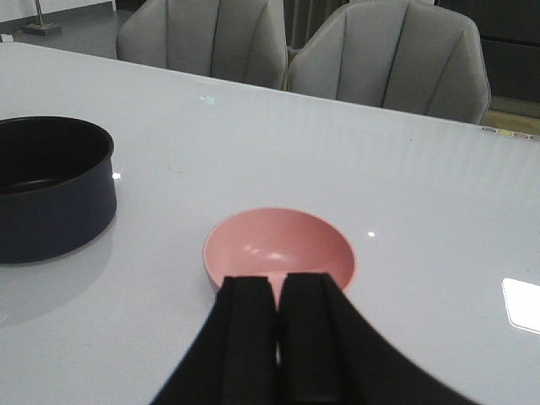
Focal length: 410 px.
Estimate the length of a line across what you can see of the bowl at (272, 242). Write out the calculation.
Actual size ≈ 13.4 cm
Edge pixels: (203, 254), (354, 254)
Size in pixels = 354 - 203 = 151 px
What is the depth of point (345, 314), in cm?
9.4
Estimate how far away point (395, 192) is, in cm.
57.8
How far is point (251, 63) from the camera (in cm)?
113.2
